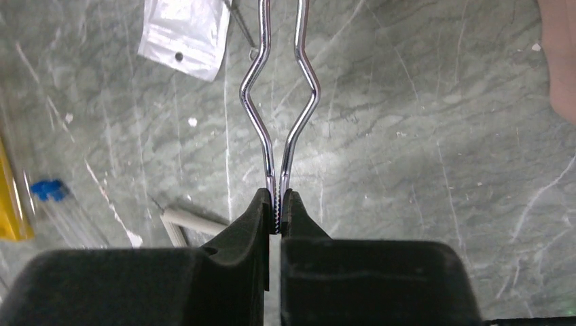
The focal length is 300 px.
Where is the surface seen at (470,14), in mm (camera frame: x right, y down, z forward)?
(99, -82, 163)

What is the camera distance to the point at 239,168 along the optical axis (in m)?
0.231

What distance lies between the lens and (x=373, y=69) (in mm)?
184

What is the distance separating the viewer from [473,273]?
0.229 m

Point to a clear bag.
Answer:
[185,30]

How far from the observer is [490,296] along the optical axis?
0.769ft

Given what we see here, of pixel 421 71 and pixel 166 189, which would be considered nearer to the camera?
pixel 421 71

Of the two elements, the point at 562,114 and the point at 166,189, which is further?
the point at 166,189

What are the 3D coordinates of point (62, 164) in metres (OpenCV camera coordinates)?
(-0.210, 0.002, 0.264)

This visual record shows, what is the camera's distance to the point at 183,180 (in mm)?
246

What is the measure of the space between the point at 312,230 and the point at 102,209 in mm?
263

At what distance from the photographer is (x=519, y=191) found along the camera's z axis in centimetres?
19.7

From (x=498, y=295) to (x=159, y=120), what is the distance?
0.302 meters

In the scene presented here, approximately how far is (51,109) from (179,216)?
13.8 cm

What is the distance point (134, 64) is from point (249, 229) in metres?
0.181

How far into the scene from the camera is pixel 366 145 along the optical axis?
0.670ft

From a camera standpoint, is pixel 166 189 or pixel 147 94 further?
pixel 166 189

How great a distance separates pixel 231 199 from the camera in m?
0.244
